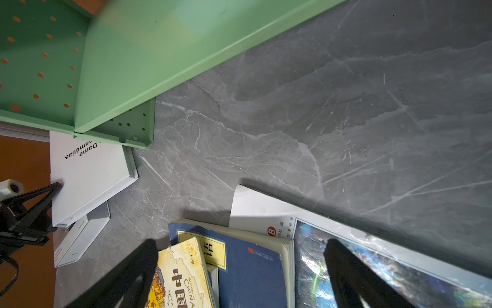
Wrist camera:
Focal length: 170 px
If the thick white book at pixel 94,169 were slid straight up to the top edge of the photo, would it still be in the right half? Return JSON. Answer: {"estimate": "no"}
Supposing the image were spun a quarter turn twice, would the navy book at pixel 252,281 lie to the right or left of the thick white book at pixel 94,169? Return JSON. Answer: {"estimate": "left"}
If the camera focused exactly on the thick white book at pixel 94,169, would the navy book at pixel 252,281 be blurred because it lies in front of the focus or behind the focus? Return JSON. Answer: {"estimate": "in front of the focus"}
